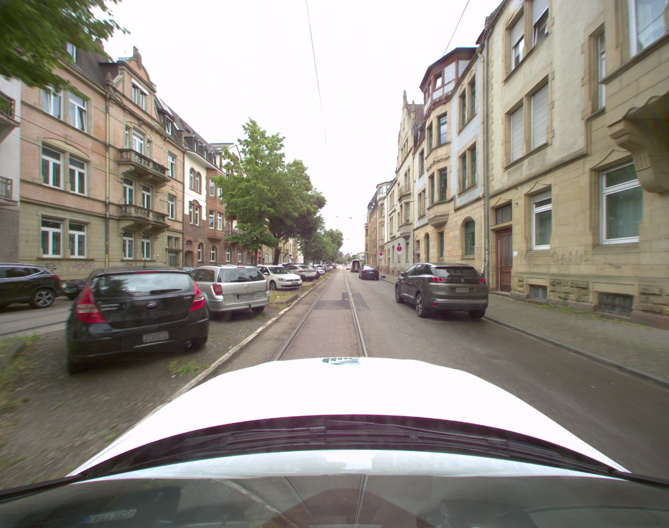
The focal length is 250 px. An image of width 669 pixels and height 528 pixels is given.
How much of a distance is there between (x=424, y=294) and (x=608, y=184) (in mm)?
5883

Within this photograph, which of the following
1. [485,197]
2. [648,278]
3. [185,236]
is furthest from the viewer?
[185,236]

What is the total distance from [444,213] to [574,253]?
8.97m

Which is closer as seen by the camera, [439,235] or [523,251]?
[523,251]

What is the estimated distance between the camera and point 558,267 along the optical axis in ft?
25.9

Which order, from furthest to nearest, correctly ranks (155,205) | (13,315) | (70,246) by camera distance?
(155,205), (70,246), (13,315)

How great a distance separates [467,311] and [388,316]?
2.35 metres

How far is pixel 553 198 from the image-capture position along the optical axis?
8010 millimetres

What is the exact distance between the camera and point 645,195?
558 centimetres

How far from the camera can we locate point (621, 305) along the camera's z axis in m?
6.12

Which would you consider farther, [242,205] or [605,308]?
[242,205]

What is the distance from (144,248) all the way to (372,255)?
4250 cm

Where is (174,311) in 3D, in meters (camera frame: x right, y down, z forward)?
(-2.61, 0.77, 3.97)

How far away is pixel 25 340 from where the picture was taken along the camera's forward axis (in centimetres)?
447

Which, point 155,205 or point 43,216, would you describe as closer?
point 43,216

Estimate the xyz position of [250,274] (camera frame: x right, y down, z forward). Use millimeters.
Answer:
(-2387, 320, 6751)

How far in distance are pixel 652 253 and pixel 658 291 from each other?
32.2 inches

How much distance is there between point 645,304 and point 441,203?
1167 centimetres

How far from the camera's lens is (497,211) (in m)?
11.3

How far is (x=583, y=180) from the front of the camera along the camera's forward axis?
23.0ft

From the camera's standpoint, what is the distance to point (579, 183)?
7110 mm

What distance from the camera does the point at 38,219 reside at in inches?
494

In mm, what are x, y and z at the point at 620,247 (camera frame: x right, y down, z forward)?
(6876, -362, 6120)
